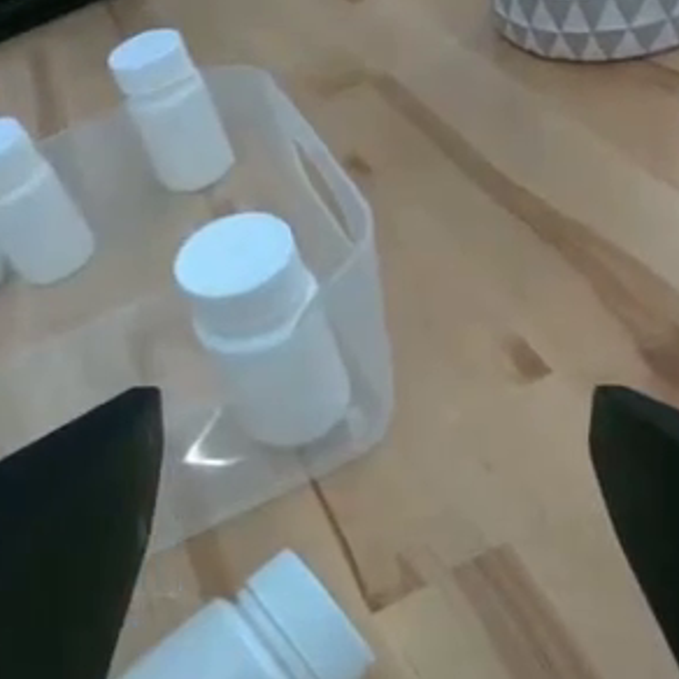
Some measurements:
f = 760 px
Is the white cap at pixel column 149, row 61 thinner than 0.6 inches in width?
[A] Yes
[B] No
[B] No
To place the bottle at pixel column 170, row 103 at the horizontal centre of the image, should we move it left or right?
[A] right
[B] left
[A] right
